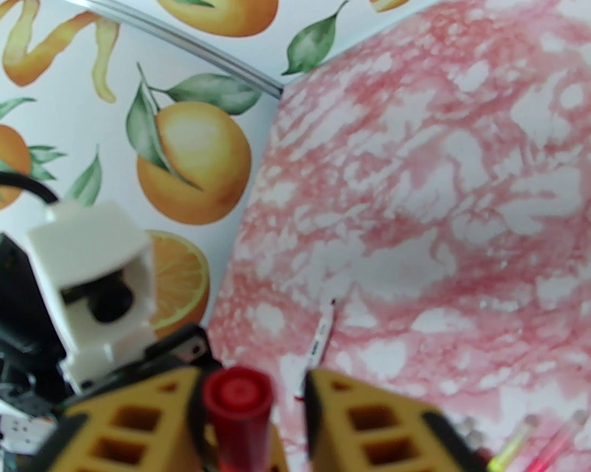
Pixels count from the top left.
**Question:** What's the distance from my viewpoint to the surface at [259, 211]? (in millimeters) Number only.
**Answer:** 677

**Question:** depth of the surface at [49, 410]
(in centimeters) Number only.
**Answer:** 19.6

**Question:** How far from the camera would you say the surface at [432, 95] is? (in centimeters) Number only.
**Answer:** 39.3

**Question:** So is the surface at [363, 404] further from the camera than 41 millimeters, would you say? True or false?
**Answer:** True.

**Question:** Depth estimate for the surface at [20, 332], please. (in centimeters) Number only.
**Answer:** 15.4

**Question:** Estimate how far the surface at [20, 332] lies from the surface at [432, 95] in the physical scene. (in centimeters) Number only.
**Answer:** 46.2

